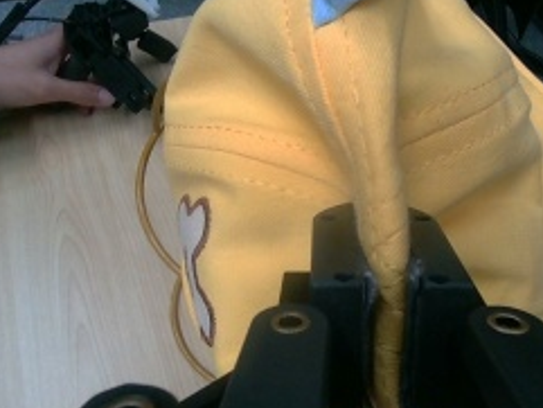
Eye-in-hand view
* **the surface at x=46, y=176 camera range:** 49 centimeters.
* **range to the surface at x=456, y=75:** 12 centimeters.
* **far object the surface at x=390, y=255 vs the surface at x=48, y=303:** The surface at x=48, y=303.
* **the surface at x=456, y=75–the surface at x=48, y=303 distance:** 40 centimeters.
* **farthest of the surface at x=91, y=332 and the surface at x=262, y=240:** The surface at x=91, y=332.
